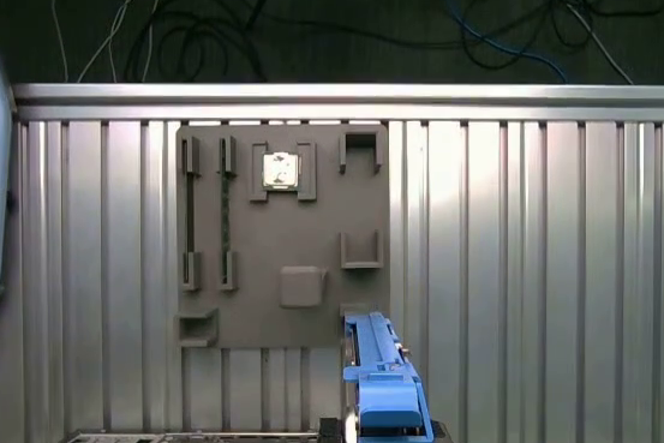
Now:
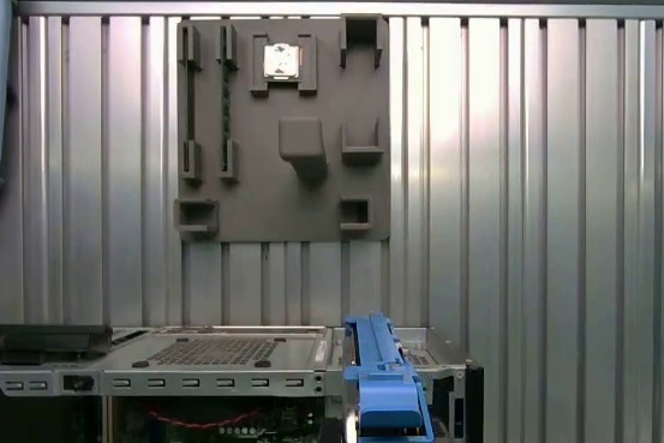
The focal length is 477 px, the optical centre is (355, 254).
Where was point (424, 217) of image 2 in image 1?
[423, 321]
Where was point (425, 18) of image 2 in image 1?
[425, 121]
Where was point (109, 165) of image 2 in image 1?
[109, 269]
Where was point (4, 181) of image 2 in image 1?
[4, 289]
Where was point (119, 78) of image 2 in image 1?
[118, 183]
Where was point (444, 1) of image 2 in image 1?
[444, 105]
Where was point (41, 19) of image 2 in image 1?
[41, 124]
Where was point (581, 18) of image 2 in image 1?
[581, 121]
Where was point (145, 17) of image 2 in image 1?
[144, 121]
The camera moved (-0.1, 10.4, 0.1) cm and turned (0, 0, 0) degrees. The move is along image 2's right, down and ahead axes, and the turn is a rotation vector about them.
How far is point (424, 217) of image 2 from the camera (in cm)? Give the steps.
In image 1: (423, 321)
Lens distortion: small
Corrected for the turn = (423, 321) rotated by (0, 0, 0) degrees = (423, 321)
Shift in y = 321 − 217 = 104 px
Pixels from centre = 321 − 254 = 67 px
Depth = (focal length × move down − pixels from centre × move ahead) / shift = (477 × 10.4 − 67 × 0.1) / 104 = (4960.8 − 6.7) / 104 = 4954.1 / 104 = 47.6 cm
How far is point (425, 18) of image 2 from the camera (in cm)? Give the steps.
In image 1: (425, 121)
Lens distortion: small
Corrected for the turn = (425, 121) rotated by (0, 0, 0) degrees = (425, 121)
Shift in y = 121 − 18 = 103 px
Pixels from centre = 121 − 254 = -133 px
Depth = (focal length × move down − pixels from centre × move ahead) / shift = (477 × 10.4 − (-133) × 0.1) / 103 = (4960.8 − (-13.3)) / 103 = 4974.1 / 103 = 48.3 cm
